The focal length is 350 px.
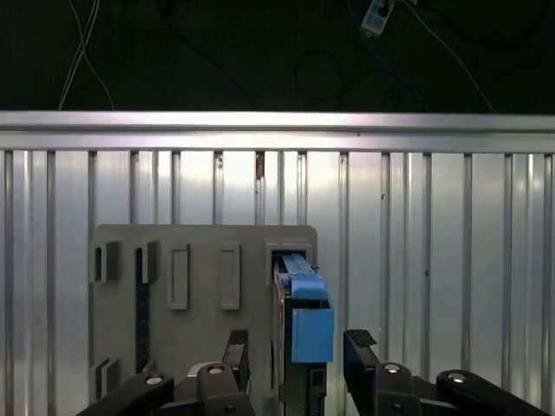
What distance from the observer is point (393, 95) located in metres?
1.161

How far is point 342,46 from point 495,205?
995 mm

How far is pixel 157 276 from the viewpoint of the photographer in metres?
0.315

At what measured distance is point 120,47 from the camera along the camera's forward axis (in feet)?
3.806

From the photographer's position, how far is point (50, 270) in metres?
0.326

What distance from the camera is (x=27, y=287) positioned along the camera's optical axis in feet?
1.066

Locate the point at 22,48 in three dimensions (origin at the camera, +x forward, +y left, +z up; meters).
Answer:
(1.158, 0.859, 0.558)

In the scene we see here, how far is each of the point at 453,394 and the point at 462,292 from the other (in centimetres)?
25.6

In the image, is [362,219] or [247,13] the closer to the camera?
[362,219]

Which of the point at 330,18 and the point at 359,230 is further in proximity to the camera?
the point at 330,18

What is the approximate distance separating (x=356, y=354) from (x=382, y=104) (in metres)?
1.160

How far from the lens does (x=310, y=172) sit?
32.8 cm

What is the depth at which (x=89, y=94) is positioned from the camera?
45.65 inches

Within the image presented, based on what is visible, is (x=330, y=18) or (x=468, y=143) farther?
(x=330, y=18)

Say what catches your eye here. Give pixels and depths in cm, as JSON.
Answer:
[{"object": "slatted table", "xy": [434, 260], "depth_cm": 32.8}, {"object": "fixture", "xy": [199, 260], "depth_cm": 31.7}, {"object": "disk", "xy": [303, 286], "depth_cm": 16.5}]

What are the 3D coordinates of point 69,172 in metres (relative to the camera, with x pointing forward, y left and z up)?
(0.326, 0.196, 0.037)

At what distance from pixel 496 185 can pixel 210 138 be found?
278mm

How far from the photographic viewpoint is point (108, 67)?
1.160 m
